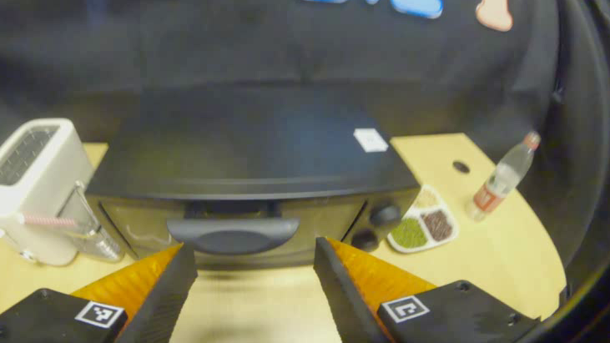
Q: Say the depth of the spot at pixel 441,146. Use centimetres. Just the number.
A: 53.3
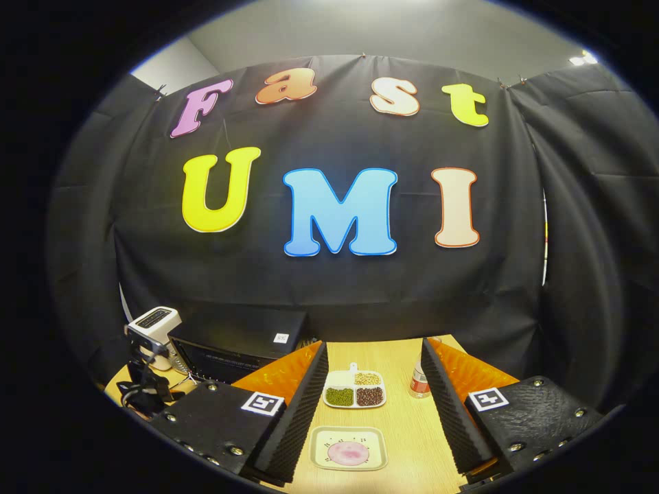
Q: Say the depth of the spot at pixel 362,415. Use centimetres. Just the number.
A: 35.5
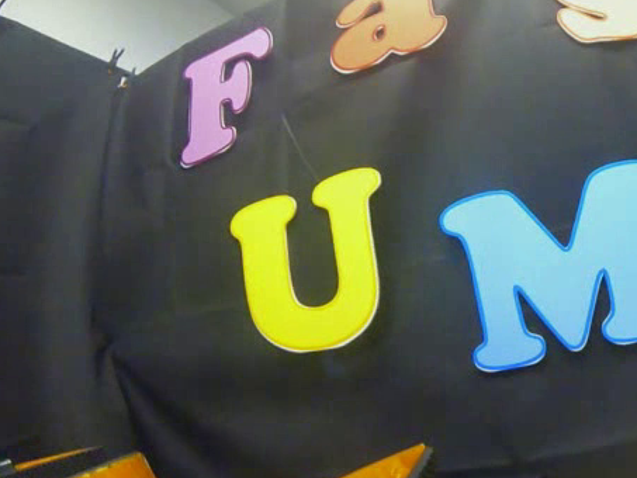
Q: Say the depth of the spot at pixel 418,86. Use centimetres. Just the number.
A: 71.1
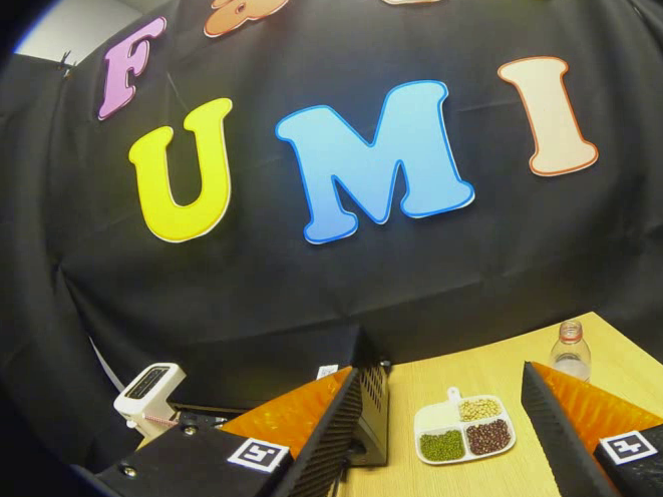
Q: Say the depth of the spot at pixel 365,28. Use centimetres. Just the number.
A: 51.6
